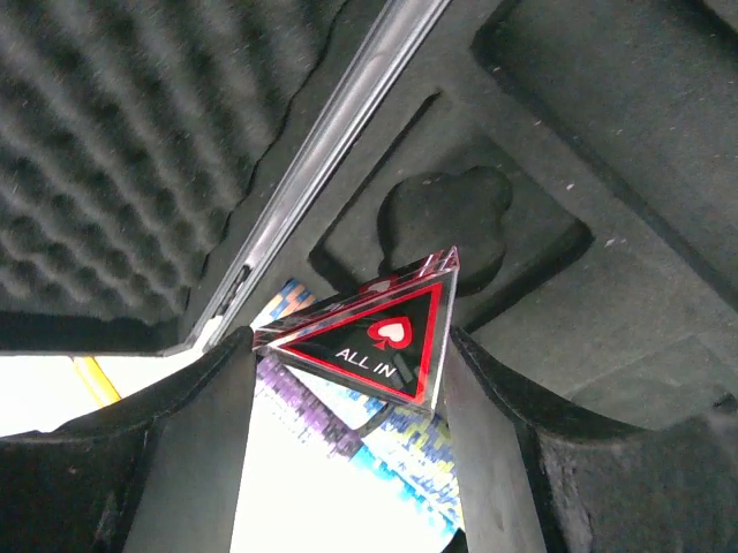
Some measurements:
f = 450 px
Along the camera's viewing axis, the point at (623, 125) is 13.3 cm out.
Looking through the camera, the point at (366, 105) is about 14.6 cm away.
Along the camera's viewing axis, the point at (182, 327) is 25.6 cm out.
